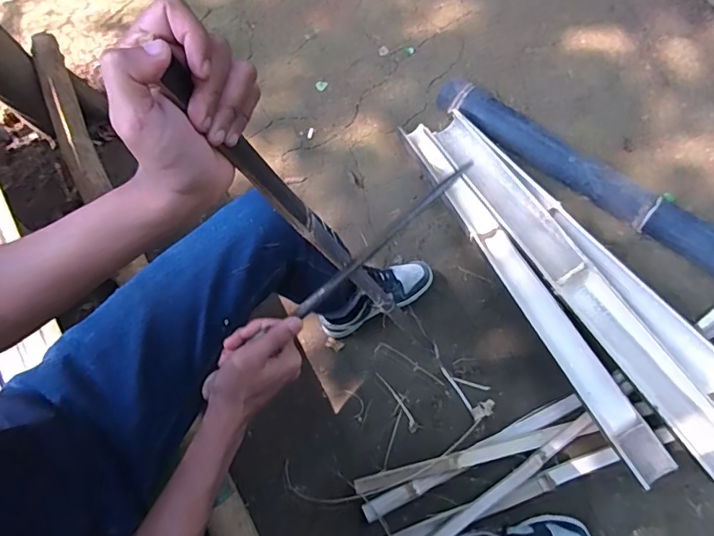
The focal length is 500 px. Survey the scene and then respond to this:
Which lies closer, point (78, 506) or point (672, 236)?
point (78, 506)

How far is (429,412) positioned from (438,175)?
0.570 m

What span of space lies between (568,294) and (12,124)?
143.4cm

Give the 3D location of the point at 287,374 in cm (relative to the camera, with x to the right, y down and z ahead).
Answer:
(-6.5, 10.1, 47.2)

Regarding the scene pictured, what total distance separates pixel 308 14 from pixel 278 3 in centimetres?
11.0

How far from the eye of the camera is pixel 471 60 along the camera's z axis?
142.1 centimetres

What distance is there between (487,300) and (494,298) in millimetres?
16

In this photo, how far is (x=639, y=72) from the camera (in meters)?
1.375

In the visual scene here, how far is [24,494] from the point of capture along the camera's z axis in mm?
383

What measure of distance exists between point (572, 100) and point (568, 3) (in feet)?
1.153

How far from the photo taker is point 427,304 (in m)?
1.107

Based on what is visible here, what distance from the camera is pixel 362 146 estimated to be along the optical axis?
1.303 meters

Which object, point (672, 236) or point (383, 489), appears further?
point (672, 236)

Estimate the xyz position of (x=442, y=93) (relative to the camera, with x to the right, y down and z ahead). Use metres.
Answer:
(0.227, -0.461, 1.321)

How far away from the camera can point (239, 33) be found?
1.464 meters

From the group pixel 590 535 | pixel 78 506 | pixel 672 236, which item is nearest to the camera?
pixel 78 506

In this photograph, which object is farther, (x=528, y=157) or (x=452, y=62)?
(x=452, y=62)

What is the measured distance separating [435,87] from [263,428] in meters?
0.991

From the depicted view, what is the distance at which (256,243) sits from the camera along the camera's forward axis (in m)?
0.578

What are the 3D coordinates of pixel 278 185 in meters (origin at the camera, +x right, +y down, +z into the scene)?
(-0.059, -0.062, 0.375)

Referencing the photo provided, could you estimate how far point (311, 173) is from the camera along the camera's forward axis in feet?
4.157

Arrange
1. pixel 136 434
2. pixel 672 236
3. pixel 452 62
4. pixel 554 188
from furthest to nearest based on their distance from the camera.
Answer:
pixel 452 62
pixel 554 188
pixel 672 236
pixel 136 434

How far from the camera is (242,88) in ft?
0.954
